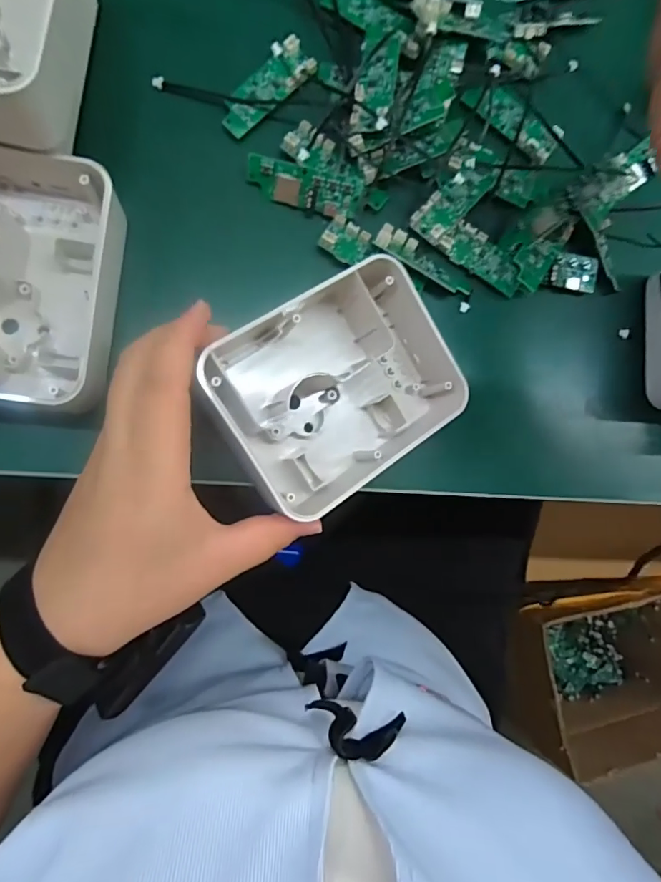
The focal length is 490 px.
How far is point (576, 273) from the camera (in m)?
0.326
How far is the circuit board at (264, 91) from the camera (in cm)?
30.2
